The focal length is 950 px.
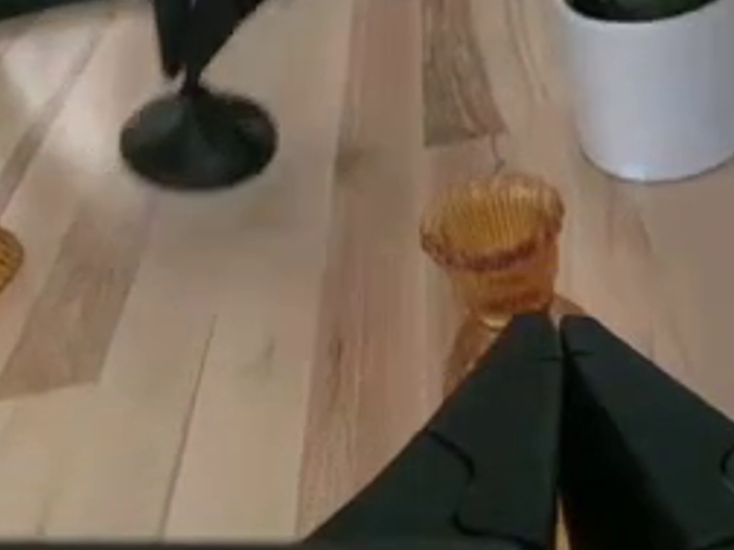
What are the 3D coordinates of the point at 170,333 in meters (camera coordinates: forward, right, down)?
(0.390, -0.076, 0.022)

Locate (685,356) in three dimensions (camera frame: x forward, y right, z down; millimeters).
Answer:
(307, 106, 27)

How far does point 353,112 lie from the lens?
1.580 ft

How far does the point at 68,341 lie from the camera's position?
1.324ft

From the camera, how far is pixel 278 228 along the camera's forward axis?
1.391ft

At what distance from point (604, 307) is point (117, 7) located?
472 millimetres

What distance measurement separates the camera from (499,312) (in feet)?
0.828

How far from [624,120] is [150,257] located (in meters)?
0.215

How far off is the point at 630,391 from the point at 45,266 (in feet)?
1.327

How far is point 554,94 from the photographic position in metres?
0.444

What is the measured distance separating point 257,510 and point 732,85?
0.765 feet

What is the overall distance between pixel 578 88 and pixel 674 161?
49mm

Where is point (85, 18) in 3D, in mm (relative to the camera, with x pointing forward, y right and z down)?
(675, -195, -181)

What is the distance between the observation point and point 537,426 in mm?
76

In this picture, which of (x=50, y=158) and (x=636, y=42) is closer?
(x=636, y=42)

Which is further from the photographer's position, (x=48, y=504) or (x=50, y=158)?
(x=50, y=158)

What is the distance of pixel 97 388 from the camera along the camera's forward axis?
14.83 inches

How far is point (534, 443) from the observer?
0.073 metres

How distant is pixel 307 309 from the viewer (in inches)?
14.89

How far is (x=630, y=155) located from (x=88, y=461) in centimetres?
23.2
